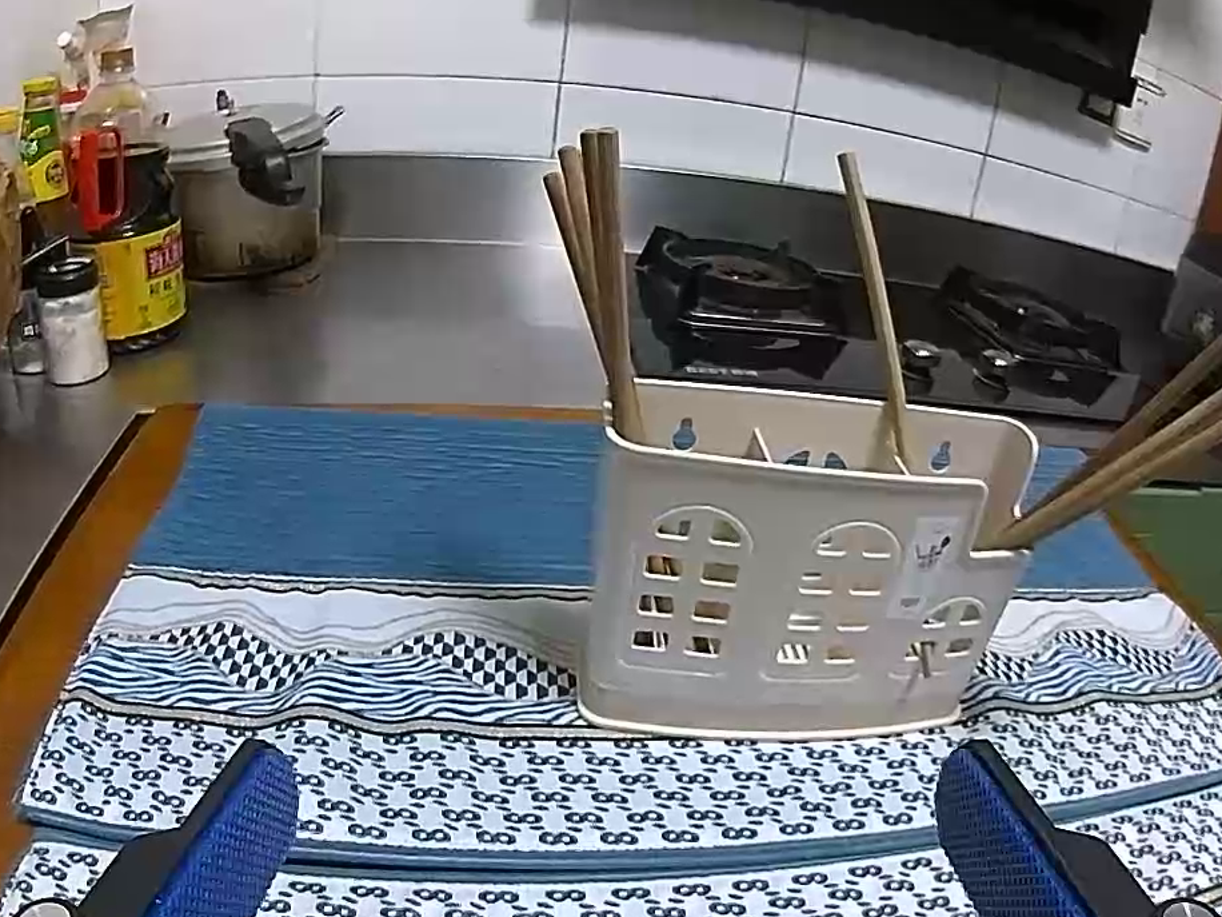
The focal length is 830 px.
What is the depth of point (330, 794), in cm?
30.6
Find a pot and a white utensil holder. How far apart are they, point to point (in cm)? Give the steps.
Pot: at (247, 170), depth ~ 71.9 cm
White utensil holder: at (781, 579), depth ~ 31.4 cm
Difference in the image plane ~ 57.6 cm
Depth difference = 71.9 - 31.4 = 40.5 cm
Distance = sqrt(difference in the image plane**2 + depth difference**2) = sqrt(57.6**2 + 40.5**2) = 70.4 cm
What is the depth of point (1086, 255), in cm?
116.9
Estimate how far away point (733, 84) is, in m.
0.998
